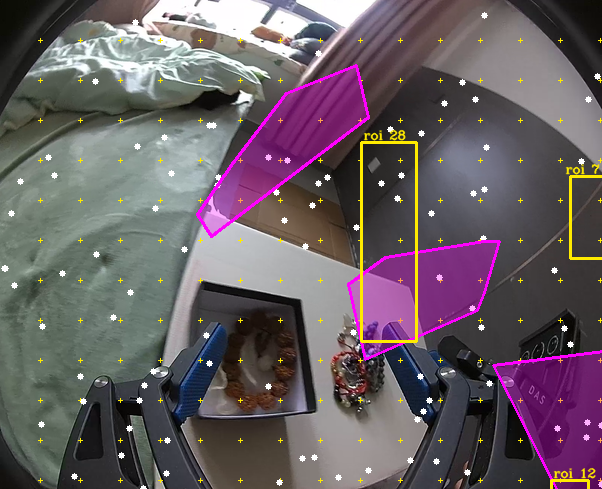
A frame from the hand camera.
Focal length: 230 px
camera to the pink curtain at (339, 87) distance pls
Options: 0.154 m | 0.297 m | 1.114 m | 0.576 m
1.114 m
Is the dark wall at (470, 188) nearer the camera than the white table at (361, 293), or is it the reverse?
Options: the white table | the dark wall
the white table
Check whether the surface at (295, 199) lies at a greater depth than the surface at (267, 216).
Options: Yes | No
Yes
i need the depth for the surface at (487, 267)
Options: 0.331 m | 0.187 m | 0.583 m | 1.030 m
0.583 m
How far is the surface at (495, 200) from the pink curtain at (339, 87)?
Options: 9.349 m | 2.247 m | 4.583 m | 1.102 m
1.102 m
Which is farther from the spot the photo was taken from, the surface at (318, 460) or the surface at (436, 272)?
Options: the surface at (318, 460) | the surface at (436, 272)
the surface at (436, 272)
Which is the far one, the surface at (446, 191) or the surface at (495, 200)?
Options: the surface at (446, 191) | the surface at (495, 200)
the surface at (446, 191)
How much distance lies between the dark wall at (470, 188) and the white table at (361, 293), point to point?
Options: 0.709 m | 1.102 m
0.709 m
